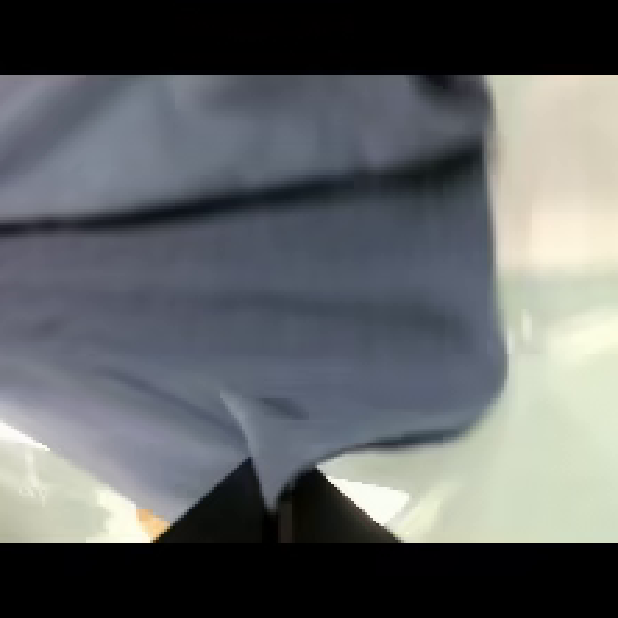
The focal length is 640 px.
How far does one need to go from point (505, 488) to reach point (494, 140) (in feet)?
0.377

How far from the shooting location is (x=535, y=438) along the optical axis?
208 millimetres

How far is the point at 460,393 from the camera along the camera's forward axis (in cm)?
22.2

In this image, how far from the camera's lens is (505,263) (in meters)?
0.196

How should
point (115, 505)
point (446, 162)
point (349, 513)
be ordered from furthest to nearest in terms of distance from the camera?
1. point (115, 505)
2. point (446, 162)
3. point (349, 513)

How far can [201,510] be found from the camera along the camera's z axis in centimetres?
14.3

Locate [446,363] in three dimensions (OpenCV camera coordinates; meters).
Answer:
(0.047, 0.019, 0.222)

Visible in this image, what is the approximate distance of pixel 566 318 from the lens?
190 mm

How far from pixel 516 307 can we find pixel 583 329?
20 millimetres

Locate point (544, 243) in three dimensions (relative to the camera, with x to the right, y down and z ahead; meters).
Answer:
(0.066, -0.018, 0.187)

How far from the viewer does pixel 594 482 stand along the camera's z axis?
0.200m

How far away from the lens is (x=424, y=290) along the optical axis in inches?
8.65

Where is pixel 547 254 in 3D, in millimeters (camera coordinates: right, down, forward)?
(67, -15, 188)

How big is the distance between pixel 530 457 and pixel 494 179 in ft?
0.296

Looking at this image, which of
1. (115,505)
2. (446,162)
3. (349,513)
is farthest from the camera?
(115,505)

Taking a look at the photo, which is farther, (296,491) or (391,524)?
(391,524)

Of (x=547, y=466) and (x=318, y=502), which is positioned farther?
(x=547, y=466)

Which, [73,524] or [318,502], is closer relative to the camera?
[318,502]

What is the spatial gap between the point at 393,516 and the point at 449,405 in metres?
0.061

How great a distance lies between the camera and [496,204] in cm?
19.3

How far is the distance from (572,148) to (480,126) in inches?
1.03

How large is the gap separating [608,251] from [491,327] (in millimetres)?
44

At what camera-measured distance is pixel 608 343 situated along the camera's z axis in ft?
0.608
